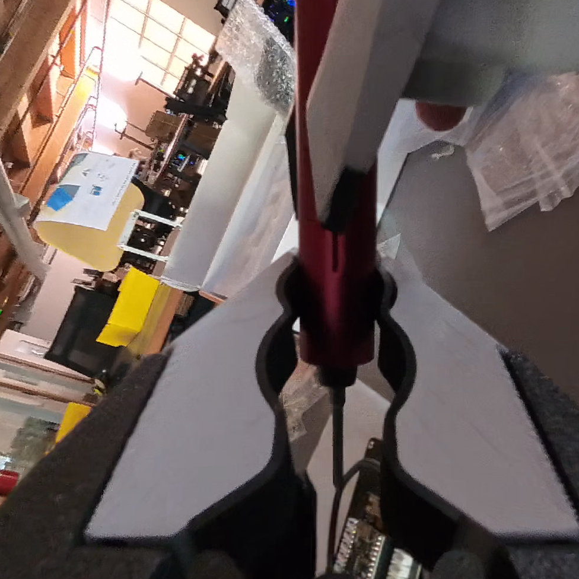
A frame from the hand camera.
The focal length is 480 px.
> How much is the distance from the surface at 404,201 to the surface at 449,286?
138 millimetres.
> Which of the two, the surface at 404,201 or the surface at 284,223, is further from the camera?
The surface at 284,223.
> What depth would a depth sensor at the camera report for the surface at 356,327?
120 millimetres.
